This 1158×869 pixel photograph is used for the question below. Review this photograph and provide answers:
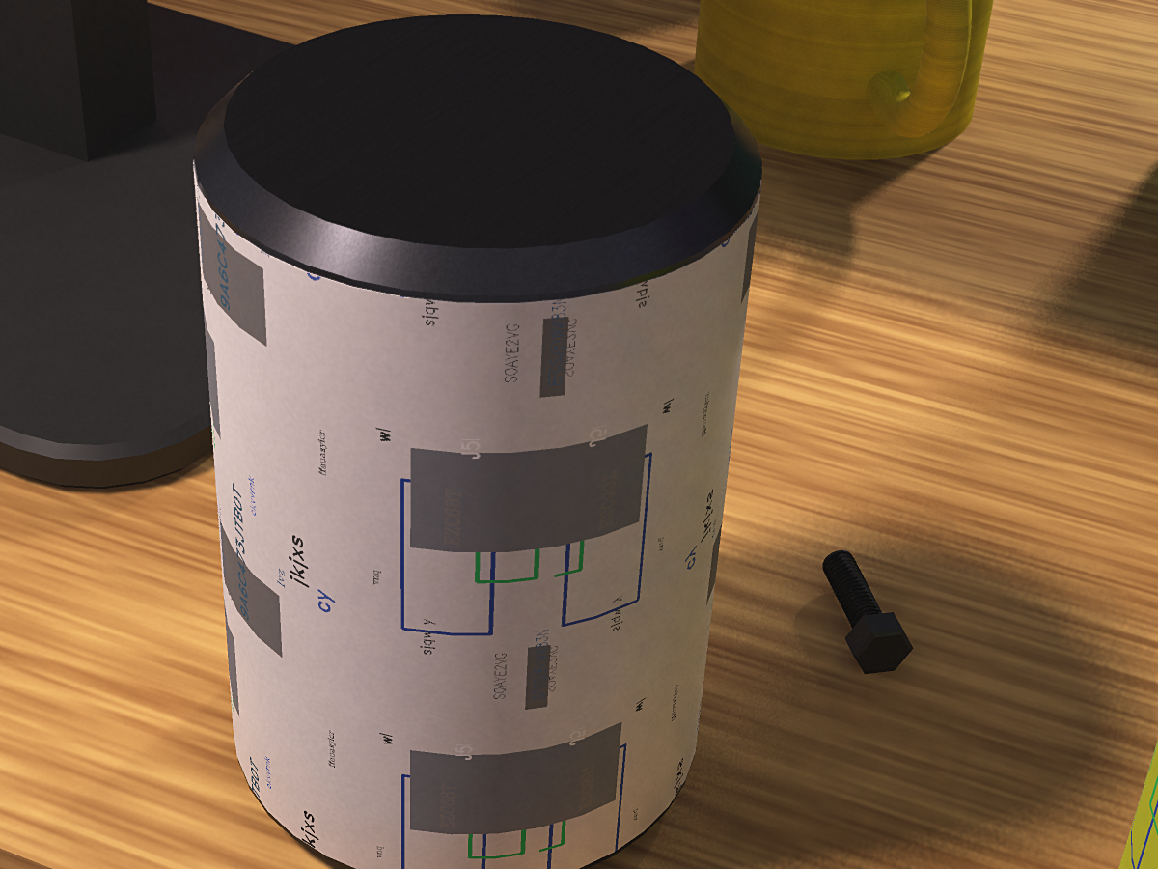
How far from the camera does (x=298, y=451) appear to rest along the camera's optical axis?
0.827 feet

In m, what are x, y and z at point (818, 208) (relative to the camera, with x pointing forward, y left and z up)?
(0.471, -0.057, 0.054)

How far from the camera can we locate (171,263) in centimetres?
41.7

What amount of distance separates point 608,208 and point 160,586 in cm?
14.2

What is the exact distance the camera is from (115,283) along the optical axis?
0.410 meters

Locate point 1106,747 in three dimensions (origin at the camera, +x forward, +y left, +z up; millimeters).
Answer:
(327, -87, -51)

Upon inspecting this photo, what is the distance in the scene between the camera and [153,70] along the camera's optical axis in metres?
0.490

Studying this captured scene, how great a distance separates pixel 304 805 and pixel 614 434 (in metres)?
0.082

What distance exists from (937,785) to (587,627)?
0.083 metres

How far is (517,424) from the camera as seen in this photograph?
24.2 centimetres

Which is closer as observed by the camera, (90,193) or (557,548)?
(557,548)

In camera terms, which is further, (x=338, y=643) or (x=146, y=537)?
(x=146, y=537)

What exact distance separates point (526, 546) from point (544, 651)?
19mm

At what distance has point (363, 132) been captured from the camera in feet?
0.833

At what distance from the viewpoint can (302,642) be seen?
27.1 cm

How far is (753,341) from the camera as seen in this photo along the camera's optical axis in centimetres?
42.3

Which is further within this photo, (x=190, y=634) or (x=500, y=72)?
(x=190, y=634)
